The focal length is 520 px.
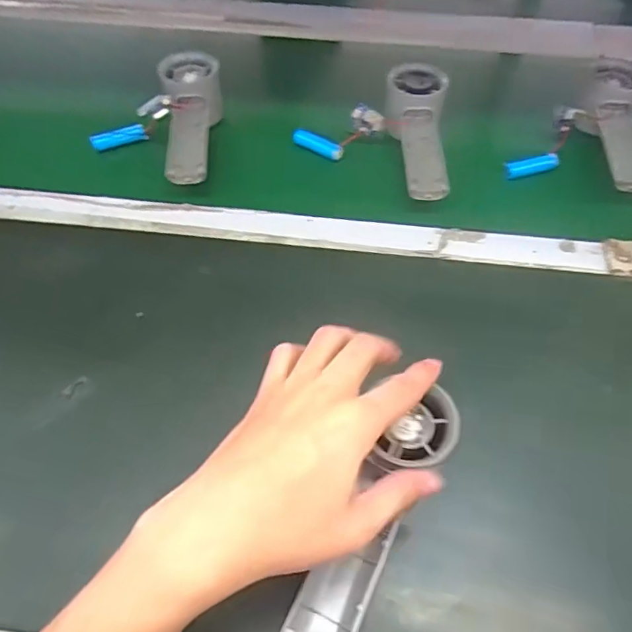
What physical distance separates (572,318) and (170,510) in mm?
416

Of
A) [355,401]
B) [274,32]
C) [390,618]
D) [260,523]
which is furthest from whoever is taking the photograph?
[274,32]

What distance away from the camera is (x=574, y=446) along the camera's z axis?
1.583 feet

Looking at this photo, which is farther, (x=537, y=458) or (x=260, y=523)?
(x=537, y=458)

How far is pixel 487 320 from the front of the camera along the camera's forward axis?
20.67 inches

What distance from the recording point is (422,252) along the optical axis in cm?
45.8

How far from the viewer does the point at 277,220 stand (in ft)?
1.530

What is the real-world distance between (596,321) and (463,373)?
0.131 metres

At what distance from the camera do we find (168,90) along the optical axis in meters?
0.527

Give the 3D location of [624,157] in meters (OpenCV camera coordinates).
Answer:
(0.281, -0.144, 0.476)

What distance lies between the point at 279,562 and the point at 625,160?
1.511 ft

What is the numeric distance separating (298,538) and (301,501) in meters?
0.015

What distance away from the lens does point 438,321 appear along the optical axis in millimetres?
534

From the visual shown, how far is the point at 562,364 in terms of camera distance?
50.0 cm

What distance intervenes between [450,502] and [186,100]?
47.2cm

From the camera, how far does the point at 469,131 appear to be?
107.1 cm

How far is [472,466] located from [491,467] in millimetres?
18

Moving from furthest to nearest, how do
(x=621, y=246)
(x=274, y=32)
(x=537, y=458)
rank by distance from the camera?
(x=274, y=32) > (x=537, y=458) > (x=621, y=246)

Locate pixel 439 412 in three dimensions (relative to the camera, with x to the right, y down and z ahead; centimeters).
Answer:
(7.4, 5.8, 31.5)

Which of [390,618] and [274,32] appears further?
[274,32]

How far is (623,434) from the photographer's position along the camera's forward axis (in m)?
0.463

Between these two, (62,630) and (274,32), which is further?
(274,32)

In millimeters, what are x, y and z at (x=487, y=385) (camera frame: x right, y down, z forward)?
(171, 70, 522)
